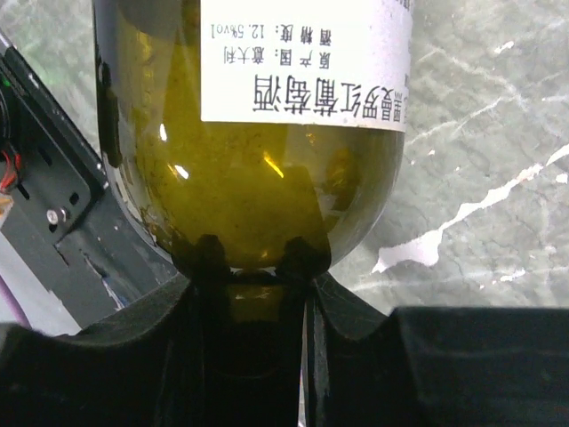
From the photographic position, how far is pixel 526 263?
0.175m

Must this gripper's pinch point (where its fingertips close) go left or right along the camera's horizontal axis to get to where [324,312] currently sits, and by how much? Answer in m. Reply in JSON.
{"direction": "right", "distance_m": 0.018}

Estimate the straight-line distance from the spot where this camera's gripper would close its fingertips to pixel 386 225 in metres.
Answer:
0.076

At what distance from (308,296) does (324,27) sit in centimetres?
6.9

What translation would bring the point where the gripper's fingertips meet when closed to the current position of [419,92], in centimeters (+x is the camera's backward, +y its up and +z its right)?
(-2.3, 7.2, 6.9)

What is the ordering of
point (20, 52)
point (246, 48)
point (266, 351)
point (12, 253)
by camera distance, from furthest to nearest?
point (12, 253) → point (20, 52) → point (266, 351) → point (246, 48)

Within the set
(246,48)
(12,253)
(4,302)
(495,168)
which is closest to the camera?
(246,48)

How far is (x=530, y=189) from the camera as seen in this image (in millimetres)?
167

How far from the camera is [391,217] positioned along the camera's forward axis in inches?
7.56

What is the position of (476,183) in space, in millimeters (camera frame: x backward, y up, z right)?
(-174, 13, 86)

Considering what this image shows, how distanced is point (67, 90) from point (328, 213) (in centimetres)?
23.1

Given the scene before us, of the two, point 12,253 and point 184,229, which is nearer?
point 184,229

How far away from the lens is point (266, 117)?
0.273ft

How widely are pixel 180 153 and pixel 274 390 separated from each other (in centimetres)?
7.2

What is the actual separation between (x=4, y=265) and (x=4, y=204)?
0.059m

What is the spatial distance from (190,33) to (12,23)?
0.249 metres

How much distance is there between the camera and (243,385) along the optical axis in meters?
0.109

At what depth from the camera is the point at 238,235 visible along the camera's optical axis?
8.9cm

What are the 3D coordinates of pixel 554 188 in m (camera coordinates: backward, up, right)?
(-0.164, 0.011, 0.114)

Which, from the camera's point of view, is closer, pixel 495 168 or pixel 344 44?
pixel 344 44

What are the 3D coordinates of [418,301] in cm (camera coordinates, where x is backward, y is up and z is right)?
(-19.9, -4.5, 6.8)

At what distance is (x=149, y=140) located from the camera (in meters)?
0.087

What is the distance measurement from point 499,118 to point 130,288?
24.3 centimetres

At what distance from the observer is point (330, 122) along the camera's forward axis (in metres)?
0.087

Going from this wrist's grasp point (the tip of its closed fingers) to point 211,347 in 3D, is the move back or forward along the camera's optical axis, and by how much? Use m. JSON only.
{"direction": "back", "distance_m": 0.041}

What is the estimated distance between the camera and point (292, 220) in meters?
0.090
